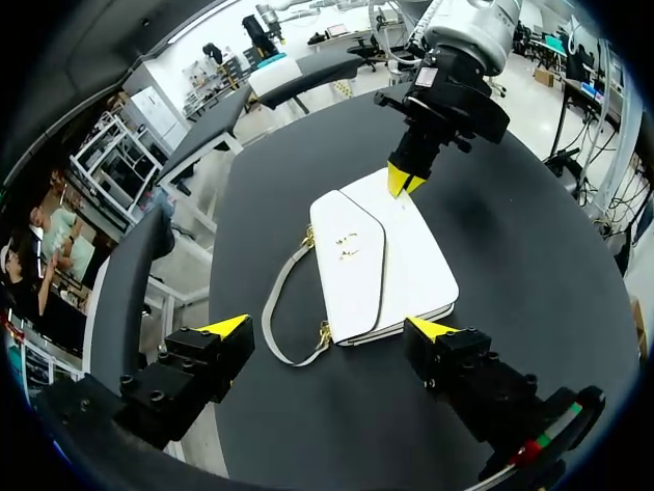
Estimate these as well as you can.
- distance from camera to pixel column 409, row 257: 0.22 m
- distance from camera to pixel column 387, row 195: 0.27 m
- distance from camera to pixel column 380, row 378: 0.21 m
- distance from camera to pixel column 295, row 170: 0.48 m
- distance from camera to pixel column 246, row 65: 3.10 m
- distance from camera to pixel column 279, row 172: 0.50 m
